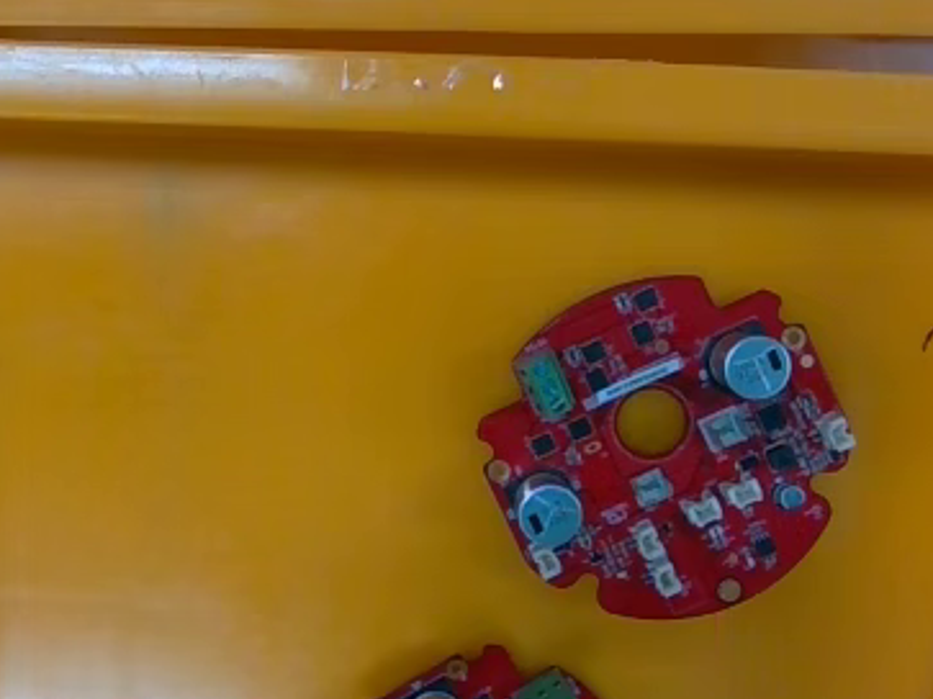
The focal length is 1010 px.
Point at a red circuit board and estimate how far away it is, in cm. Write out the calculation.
Location: (741, 497)
Edges: (507, 520), (827, 378)
Apparent span = √((827 − 507)² + (520 − 378)²) = 350 px
Real span ≈ 9.0 cm
Distance = focal length × real span ÷ apparent span = 1010 × 9.0 ÷ 350 = 26.0 cm
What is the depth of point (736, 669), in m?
0.290
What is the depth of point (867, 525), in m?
0.278
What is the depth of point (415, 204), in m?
0.265
